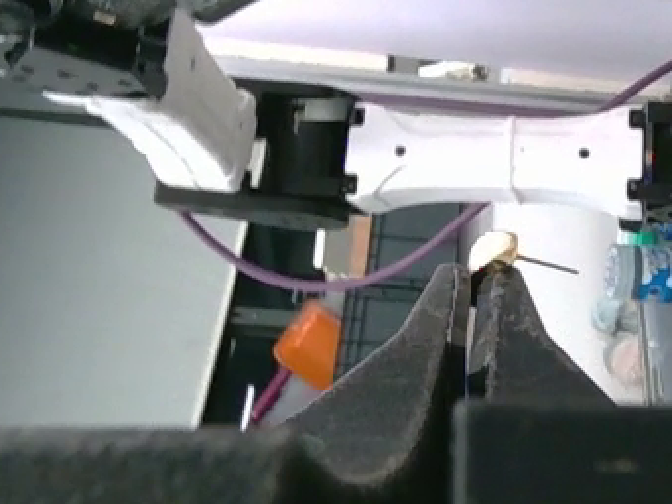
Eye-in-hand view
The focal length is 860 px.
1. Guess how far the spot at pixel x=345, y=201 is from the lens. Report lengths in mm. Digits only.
576
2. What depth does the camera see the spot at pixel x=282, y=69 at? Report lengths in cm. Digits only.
90.9
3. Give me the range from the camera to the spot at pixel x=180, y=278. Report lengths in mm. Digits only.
3453
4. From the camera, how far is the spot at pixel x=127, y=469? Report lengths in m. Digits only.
0.036
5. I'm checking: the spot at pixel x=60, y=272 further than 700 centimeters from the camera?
nope
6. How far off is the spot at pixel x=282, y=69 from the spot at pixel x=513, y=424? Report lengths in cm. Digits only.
89.9
